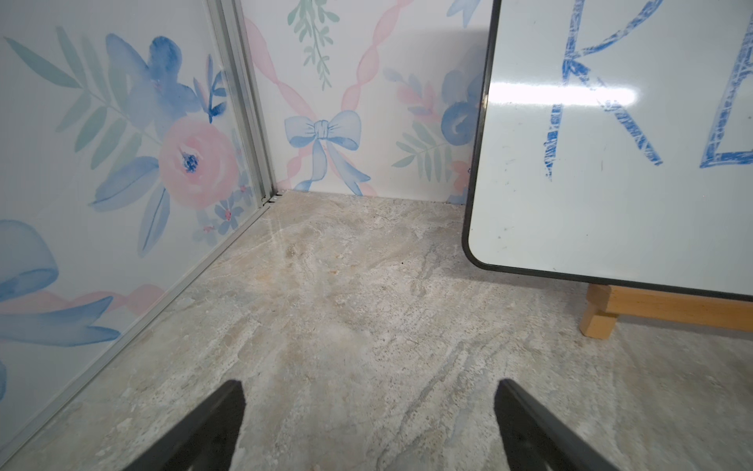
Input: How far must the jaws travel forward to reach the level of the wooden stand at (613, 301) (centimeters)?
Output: about 10.0 cm
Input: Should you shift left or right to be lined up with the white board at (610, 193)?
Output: right
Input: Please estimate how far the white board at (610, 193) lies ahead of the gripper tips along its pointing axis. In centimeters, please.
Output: about 14.3 cm
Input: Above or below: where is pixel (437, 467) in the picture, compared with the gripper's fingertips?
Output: below
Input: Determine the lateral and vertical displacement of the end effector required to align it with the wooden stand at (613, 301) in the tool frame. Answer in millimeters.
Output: 189 mm to the right and 44 mm down
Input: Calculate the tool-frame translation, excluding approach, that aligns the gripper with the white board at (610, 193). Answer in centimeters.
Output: 19.3 cm to the right and 2.4 cm up
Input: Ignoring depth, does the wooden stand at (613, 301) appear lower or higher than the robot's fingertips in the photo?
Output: higher
